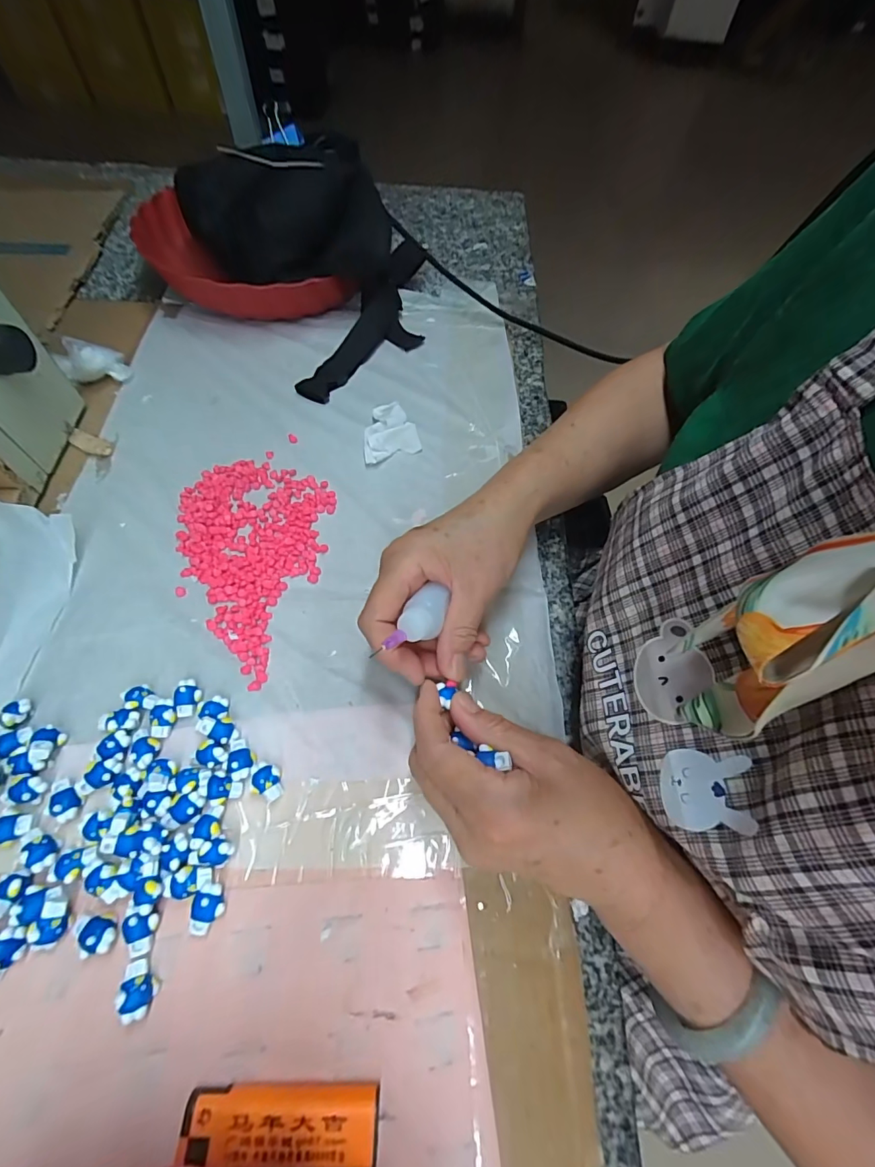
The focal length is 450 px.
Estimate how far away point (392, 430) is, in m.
0.370
